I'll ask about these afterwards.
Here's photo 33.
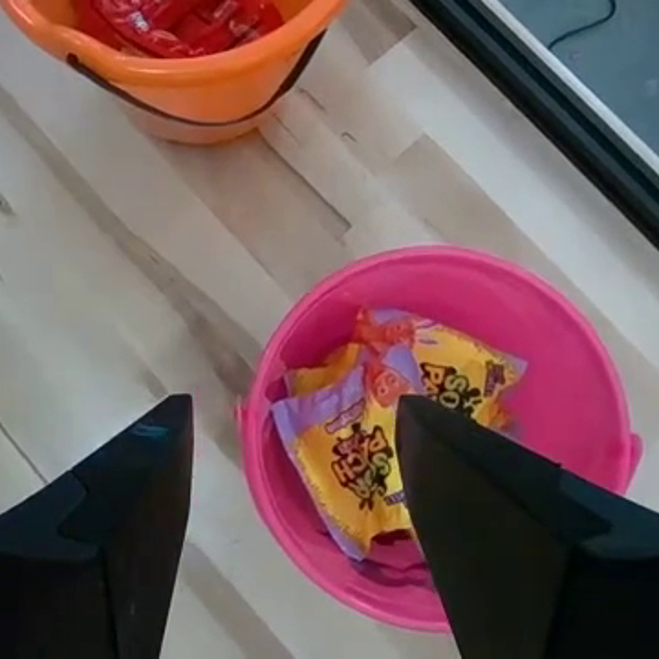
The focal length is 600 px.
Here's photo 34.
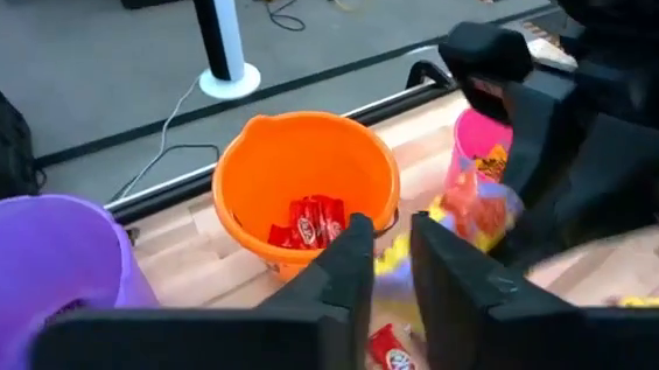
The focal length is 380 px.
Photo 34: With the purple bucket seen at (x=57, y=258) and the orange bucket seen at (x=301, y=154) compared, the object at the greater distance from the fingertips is the purple bucket.
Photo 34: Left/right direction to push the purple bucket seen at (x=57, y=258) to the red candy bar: right.
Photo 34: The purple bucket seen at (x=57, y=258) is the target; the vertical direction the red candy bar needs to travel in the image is up.
